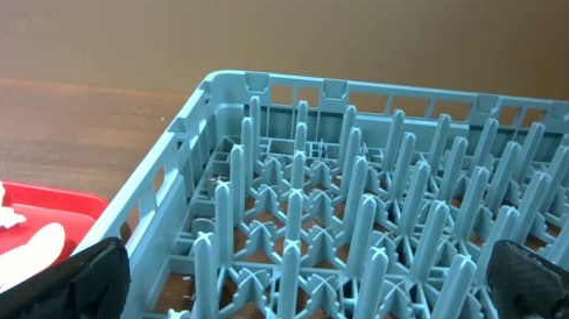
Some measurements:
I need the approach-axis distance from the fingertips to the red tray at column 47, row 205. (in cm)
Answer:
21.4 cm.
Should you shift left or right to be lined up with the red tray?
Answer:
Left.
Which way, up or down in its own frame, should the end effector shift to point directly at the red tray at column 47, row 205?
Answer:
Down.
